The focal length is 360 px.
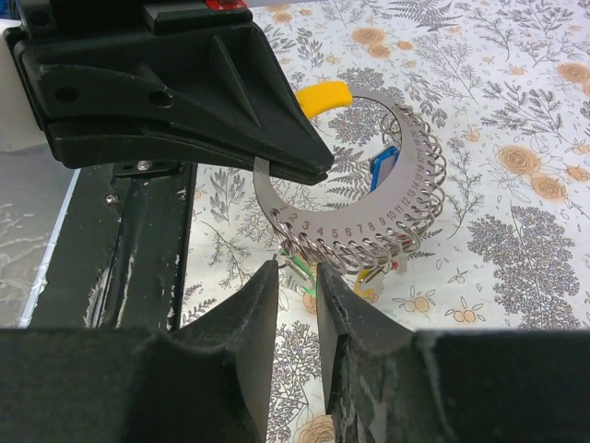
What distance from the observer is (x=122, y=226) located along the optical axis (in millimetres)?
346

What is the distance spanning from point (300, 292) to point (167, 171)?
7.71 inches

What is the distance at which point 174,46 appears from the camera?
6.07 inches

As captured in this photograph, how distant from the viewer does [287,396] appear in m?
0.26

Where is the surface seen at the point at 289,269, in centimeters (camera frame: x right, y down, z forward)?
(-0.8, 3.8, 31.4)

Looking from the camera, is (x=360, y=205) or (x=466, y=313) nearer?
(x=360, y=205)

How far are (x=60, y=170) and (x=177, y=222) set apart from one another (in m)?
0.16

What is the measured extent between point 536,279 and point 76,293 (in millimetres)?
387

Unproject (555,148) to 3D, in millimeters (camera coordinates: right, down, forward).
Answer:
(268, -81, 372)

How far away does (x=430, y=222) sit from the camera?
0.19m

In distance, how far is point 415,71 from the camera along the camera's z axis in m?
0.46

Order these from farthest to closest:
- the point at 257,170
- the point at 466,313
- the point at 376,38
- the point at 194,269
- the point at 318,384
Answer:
1. the point at 376,38
2. the point at 194,269
3. the point at 466,313
4. the point at 318,384
5. the point at 257,170

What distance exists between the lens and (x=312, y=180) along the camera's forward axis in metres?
0.18

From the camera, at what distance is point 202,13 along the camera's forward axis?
0.16m

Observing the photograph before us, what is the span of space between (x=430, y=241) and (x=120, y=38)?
274mm

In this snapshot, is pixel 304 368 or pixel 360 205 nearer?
pixel 360 205

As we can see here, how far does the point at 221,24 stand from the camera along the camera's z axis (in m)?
0.17
